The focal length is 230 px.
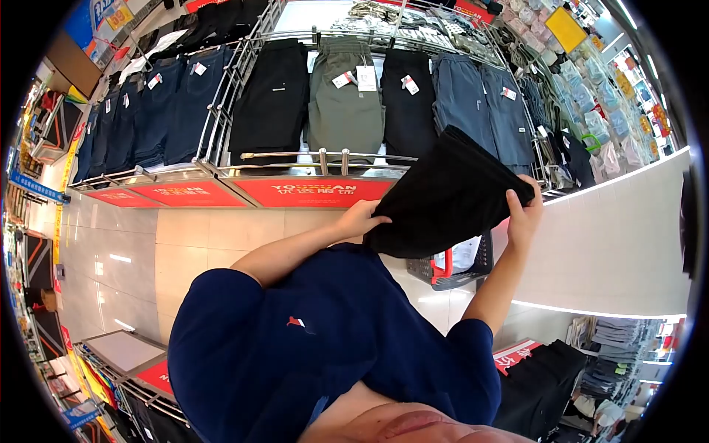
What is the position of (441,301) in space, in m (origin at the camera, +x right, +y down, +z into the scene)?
(0.660, 0.586, 1.512)

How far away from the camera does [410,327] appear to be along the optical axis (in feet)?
1.055

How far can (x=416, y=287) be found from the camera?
5.227 ft

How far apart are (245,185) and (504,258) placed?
3.324 ft

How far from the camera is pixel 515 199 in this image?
0.289 m

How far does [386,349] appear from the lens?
0.802 ft

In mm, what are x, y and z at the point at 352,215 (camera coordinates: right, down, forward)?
(1, -14, 491)

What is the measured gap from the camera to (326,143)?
750 millimetres

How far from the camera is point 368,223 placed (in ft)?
1.661

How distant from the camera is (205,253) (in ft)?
4.482

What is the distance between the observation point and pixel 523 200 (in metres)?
0.285

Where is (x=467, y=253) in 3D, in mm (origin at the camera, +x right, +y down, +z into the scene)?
(621, 169, 1100)

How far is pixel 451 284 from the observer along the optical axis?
1.005m
